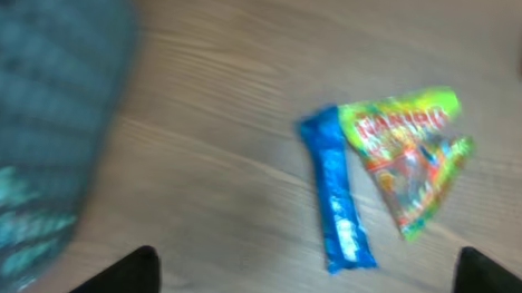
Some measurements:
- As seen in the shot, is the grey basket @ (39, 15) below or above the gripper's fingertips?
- In the shot, the grey basket @ (39, 15) is above the gripper's fingertips.
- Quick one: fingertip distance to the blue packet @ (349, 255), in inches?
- Something like 13.2 in.
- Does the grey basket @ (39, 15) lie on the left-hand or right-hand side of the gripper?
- From what I can see, left.
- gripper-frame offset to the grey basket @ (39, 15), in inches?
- It's 7.5 in left, 1.5 in up and 8.0 in forward.
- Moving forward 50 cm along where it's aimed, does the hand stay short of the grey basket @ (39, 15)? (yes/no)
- No.
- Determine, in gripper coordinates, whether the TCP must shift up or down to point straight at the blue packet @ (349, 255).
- Shift down.
